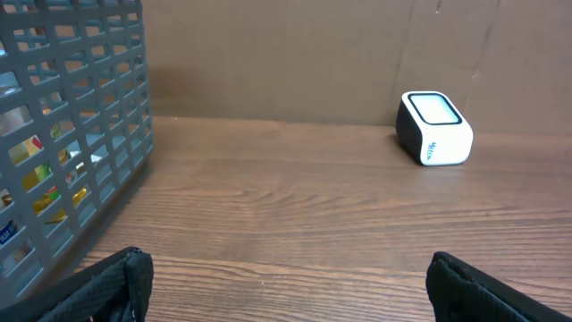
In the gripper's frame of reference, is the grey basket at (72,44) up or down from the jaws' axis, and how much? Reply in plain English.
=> The up/down move of the end effector in its own frame that lines it up with the grey basket at (72,44) is 0.055 m up.
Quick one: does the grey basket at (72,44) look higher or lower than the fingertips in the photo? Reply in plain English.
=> In the photo, the grey basket at (72,44) appears higher than the fingertips.
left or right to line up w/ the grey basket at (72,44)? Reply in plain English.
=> Aligning the TCP with the grey basket at (72,44) requires a shift to the left.
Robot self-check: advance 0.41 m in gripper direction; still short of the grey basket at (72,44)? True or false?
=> false
